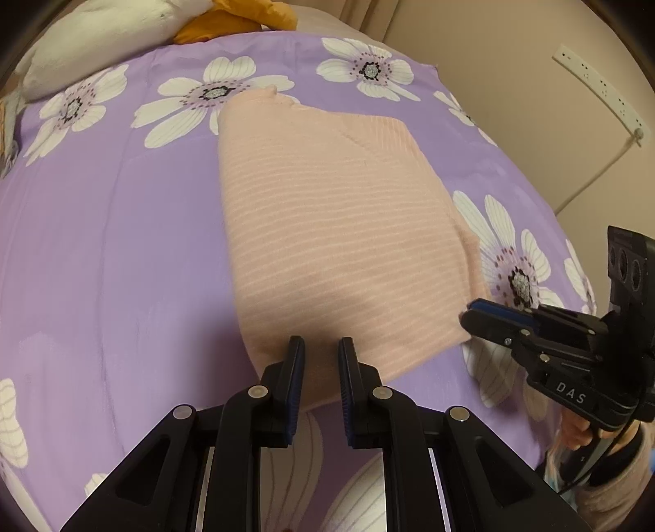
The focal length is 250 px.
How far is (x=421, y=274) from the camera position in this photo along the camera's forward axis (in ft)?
0.506

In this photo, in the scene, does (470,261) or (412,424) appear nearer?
(412,424)

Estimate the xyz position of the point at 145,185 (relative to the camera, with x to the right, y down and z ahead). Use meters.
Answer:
(-0.158, -0.082, 0.166)

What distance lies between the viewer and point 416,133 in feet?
1.029

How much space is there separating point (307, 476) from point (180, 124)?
346 mm

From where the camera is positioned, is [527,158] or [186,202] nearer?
[186,202]

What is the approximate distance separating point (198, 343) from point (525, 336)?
196mm

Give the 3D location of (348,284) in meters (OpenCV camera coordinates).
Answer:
(0.011, 0.002, 0.133)

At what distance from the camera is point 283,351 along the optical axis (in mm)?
120

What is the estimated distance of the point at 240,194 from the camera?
5.46 inches

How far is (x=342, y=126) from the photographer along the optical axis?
7.72 inches

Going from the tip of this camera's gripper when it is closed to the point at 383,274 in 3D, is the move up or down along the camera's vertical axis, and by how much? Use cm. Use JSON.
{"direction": "up", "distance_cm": 3.8}

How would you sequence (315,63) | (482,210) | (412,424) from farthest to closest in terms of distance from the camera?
(315,63) > (482,210) > (412,424)

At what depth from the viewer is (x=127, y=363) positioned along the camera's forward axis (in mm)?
107

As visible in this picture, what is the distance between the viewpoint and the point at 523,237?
0.264 m

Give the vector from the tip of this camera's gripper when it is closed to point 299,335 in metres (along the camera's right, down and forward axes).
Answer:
(-0.013, -0.007, -0.008)

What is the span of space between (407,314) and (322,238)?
66mm

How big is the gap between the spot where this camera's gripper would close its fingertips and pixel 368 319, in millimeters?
26

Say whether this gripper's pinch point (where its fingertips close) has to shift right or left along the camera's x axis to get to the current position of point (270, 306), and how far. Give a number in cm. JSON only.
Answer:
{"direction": "left", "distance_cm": 2.8}

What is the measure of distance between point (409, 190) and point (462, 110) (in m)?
0.574

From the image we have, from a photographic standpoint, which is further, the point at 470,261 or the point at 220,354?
the point at 470,261

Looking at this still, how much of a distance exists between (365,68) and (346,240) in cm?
49.2

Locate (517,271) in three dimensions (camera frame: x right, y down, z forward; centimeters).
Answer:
(21.6, -1.0, 22.5)

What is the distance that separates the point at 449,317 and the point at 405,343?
0.147 feet

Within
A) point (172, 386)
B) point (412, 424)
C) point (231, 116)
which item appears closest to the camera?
point (412, 424)

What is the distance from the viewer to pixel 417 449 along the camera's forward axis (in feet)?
0.167

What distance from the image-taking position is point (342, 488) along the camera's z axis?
0.106 m
